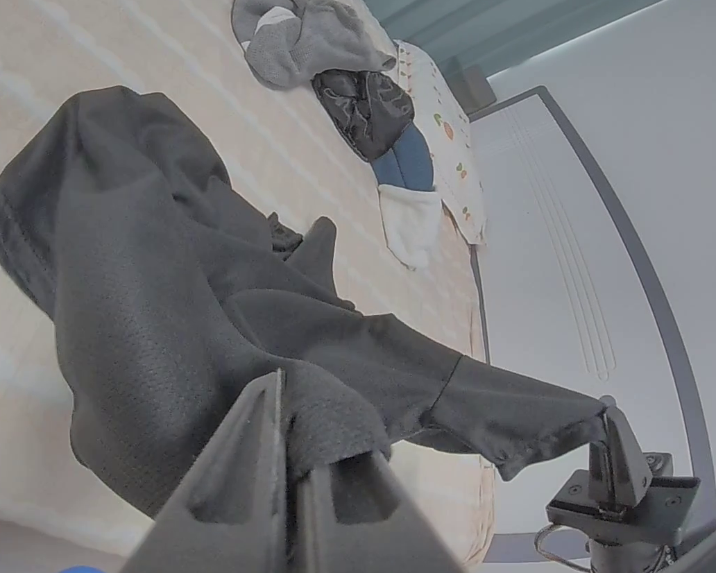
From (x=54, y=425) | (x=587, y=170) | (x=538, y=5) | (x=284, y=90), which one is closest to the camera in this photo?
(x=54, y=425)

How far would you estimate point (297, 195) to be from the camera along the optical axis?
394mm

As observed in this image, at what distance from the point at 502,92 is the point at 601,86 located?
1.445 feet

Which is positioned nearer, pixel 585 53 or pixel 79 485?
pixel 79 485

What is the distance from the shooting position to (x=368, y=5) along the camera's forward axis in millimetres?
1275

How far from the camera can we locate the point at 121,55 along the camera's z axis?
0.210 metres

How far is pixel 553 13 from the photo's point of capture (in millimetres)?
1251

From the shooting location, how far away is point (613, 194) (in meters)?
0.897

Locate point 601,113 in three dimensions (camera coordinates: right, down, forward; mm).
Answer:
(878, -541, 1061)

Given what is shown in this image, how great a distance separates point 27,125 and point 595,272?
3.427 feet

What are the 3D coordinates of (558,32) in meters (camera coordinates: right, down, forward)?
(0.999, -1.095, 1.322)

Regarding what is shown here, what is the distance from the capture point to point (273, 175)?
1.187 feet

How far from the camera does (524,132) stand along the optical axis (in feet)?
3.910

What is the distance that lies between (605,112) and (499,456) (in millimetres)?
1318

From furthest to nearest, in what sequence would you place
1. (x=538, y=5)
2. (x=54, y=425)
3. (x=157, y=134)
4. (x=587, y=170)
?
(x=538, y=5) > (x=587, y=170) > (x=157, y=134) > (x=54, y=425)

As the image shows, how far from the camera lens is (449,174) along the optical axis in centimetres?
88.5

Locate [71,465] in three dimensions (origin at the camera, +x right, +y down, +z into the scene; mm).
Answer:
(-150, 110, 157)

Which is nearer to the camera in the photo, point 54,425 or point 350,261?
point 54,425

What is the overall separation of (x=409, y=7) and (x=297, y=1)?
1234mm

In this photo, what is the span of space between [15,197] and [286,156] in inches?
11.75

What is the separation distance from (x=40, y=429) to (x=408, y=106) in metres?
0.605

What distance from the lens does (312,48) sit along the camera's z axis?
37.2 centimetres

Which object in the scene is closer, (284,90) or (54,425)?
(54,425)
